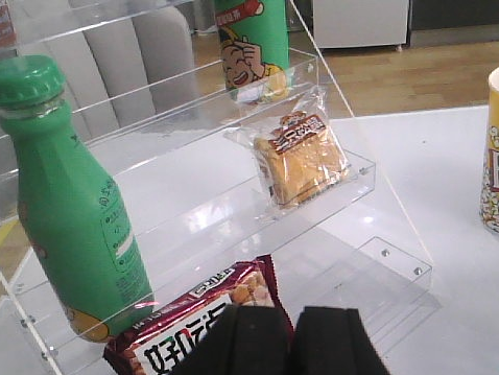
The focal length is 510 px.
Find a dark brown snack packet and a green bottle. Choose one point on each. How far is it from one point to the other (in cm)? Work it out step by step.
Dark brown snack packet: pixel (143, 354), depth ≈ 35.9 cm
Green bottle: pixel (72, 213), depth ≈ 32.8 cm
Offset in the image plane ≈ 10.4 cm
Depth offset = 35.9 - 32.8 = 3.1 cm
Total distance = √(offset in the image plane² + depth offset²) = √(10.4² + 3.1²) = 10.9 cm
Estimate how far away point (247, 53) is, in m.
0.469
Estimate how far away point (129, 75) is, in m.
1.529
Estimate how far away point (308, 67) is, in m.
0.518
